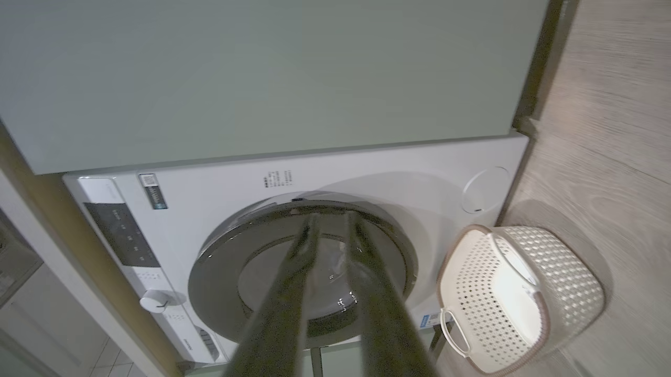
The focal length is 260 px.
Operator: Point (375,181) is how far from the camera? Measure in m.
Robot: 0.469 metres.
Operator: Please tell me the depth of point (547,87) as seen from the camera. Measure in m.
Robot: 0.467 metres.
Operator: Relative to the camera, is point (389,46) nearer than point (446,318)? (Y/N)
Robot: Y.
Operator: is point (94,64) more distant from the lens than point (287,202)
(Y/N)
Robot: N.
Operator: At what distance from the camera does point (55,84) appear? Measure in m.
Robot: 0.304 metres.
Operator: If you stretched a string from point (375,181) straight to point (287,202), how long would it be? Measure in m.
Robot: 0.164 metres.
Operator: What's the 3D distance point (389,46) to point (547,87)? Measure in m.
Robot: 0.341 metres.
